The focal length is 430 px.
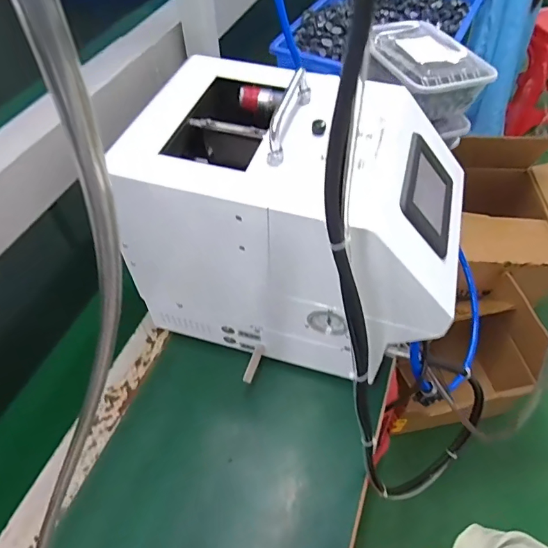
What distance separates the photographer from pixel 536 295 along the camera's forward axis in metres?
1.117

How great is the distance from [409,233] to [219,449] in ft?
1.096

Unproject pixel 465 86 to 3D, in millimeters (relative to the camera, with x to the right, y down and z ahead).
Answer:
(278, -272, 626)

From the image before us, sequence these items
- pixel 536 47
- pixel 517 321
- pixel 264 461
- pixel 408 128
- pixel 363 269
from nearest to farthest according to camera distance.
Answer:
pixel 363 269 → pixel 408 128 → pixel 264 461 → pixel 517 321 → pixel 536 47

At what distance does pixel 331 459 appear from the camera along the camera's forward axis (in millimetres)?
495

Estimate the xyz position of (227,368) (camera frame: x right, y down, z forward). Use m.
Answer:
(-0.060, 0.122, 0.561)

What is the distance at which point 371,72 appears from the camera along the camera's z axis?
2.237 feet

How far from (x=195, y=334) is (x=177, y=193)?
0.248m

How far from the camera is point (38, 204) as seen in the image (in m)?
0.394

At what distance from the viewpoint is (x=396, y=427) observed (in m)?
1.152

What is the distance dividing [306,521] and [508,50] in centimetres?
143.2

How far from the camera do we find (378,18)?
1088 mm

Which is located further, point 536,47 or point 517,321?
point 536,47

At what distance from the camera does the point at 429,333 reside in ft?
1.374

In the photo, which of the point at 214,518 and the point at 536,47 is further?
the point at 536,47

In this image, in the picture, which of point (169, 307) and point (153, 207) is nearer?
point (153, 207)

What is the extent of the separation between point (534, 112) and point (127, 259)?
1.987 metres

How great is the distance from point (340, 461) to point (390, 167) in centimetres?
32.9

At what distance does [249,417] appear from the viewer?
53.1 cm

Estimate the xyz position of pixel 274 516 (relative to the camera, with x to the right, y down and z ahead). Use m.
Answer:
(0.001, 0.261, 0.463)

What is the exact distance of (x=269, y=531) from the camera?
1.486ft

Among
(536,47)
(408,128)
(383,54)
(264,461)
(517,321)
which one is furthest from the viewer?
(536,47)

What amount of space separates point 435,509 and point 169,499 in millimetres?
759
